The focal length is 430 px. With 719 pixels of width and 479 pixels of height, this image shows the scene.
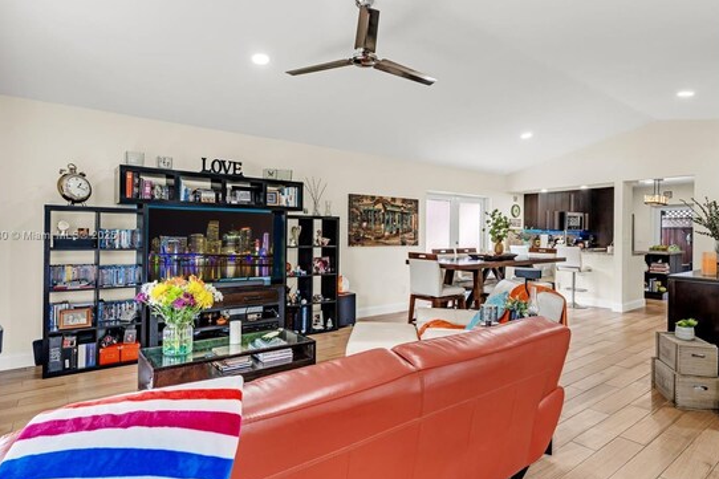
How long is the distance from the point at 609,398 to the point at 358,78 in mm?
3471

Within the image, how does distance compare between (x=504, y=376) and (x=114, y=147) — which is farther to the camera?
(x=114, y=147)

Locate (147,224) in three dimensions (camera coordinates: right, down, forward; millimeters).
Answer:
(-1974, -138, 4072)

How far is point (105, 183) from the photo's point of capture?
423 centimetres

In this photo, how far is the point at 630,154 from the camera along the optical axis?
642 cm

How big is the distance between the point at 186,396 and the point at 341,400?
43cm

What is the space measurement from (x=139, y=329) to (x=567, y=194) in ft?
23.6

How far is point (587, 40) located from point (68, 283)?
192 inches

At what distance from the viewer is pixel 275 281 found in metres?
4.93

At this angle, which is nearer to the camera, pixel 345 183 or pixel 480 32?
pixel 480 32

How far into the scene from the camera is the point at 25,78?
11.8ft

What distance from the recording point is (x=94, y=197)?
4180 millimetres

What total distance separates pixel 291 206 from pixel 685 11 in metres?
3.84

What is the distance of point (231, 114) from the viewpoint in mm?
4549

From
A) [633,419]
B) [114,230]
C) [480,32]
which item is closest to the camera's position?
[633,419]

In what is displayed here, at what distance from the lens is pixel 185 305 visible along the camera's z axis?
280cm

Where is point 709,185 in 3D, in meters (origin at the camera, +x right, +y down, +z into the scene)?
(4.78, -0.75, 5.73)

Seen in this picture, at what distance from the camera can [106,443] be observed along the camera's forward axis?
32.4 inches

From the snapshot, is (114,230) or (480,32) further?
(114,230)

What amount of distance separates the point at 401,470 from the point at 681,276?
128 inches

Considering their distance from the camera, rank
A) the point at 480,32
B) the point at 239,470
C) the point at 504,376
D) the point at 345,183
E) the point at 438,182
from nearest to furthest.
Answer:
the point at 239,470, the point at 504,376, the point at 480,32, the point at 345,183, the point at 438,182

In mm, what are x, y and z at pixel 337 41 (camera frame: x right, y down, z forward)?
(-171, -1562, 3384)

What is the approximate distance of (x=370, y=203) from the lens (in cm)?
620
